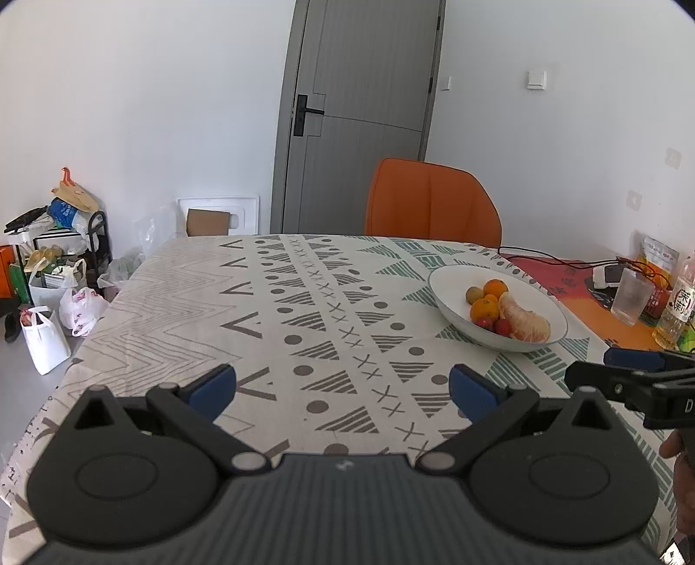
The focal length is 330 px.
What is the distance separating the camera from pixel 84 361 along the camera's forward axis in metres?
0.24

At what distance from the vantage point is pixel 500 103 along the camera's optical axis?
1.16m

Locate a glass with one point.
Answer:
(630, 295)

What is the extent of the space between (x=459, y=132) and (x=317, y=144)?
77.4 cm

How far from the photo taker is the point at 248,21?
1200mm

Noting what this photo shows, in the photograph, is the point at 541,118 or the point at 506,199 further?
the point at 506,199

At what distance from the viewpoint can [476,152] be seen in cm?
137.9

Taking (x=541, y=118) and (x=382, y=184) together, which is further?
(x=541, y=118)

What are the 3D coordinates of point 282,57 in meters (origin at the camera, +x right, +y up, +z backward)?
(-0.321, 1.227, -1.357)

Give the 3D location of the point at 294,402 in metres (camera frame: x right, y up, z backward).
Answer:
(-0.041, -0.094, -0.257)

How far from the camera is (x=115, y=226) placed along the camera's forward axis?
150.5cm

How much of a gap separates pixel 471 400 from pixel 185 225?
1790 mm

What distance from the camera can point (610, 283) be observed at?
23.47 inches

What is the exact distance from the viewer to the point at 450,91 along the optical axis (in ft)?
4.91

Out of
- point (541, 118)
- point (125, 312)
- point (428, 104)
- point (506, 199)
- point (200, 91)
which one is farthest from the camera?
point (428, 104)

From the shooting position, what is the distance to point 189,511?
0.04 m

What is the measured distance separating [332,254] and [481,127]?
124.5 cm

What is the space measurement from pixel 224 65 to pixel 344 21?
0.70 m
